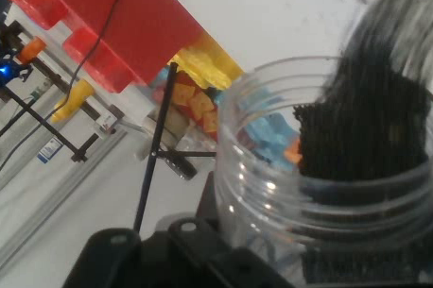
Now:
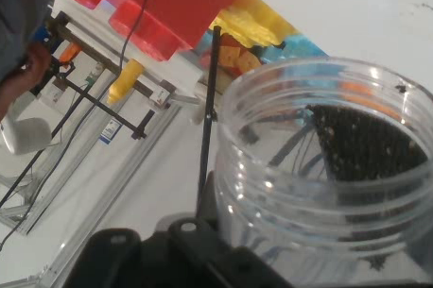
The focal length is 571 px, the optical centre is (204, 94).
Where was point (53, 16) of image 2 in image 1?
[6, 24]
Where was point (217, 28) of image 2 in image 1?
[174, 65]
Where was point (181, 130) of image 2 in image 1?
[124, 157]
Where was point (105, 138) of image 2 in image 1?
[43, 156]
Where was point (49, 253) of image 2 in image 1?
out of view
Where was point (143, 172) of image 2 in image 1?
[78, 195]
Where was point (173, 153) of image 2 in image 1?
[113, 179]
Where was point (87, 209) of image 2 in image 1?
[14, 226]
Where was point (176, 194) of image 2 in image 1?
[110, 223]
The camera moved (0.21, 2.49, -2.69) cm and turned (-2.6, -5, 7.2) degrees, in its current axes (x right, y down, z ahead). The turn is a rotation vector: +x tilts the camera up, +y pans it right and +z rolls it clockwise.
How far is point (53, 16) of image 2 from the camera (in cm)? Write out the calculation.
Same point in image 1: (6, 24)
Lens distortion: small
Without the rotation = (6, 24) rotated by (2.6, 5, -7.2) degrees = (51, 22)
Disparity in y = 22 - 16 = 6 px, too small to triangulate
Estimated depth ≈ 220.3 cm
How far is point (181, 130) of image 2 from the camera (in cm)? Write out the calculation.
Same point in image 1: (124, 157)
Lens distortion: small
Without the rotation = (124, 157) rotated by (2.6, 5, -7.2) degrees = (181, 137)
Disparity in y = 137 - 130 = 7 px, too small to triangulate
Estimated depth ≈ 255.8 cm
